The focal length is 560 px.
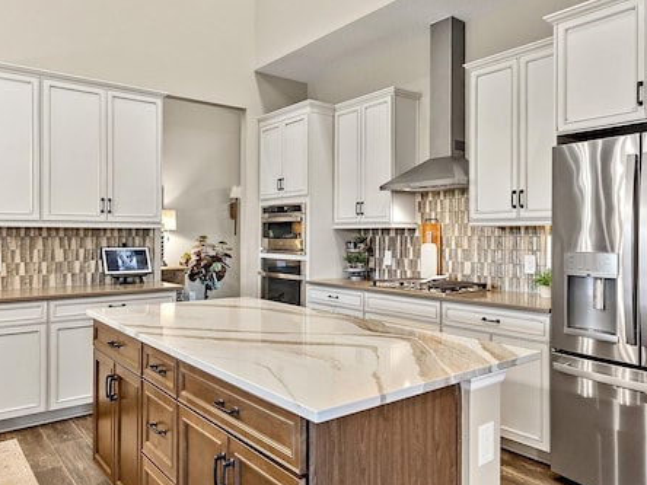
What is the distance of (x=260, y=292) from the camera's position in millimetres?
5776

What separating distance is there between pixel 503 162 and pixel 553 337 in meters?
1.29

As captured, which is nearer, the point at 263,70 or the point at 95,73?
the point at 95,73

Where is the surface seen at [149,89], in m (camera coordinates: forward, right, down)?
(5.00, -1.48, -1.31)

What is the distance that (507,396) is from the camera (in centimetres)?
331

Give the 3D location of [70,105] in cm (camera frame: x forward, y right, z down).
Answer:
(446, -191, -103)

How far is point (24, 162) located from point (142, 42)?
5.18 ft

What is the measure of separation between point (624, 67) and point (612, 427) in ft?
5.87

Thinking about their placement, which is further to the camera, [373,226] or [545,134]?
[373,226]

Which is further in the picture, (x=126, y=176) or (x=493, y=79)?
(x=126, y=176)

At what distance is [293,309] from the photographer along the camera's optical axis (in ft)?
9.62

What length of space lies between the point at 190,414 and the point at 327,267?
324cm

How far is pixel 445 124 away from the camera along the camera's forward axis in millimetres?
4300

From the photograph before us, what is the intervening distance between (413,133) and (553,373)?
2.45m

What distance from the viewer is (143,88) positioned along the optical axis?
5041 millimetres

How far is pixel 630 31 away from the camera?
272 centimetres

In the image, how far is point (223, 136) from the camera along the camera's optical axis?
25.6 feet

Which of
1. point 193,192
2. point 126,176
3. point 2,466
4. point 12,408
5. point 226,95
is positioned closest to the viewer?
point 2,466

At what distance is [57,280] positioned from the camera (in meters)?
4.69

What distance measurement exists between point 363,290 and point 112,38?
3047 mm

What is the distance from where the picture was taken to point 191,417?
195 cm

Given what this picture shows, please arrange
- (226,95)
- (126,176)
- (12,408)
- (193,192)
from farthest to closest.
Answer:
(193,192)
(226,95)
(126,176)
(12,408)

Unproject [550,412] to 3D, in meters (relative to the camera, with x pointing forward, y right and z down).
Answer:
(2.95, 1.25, 0.94)
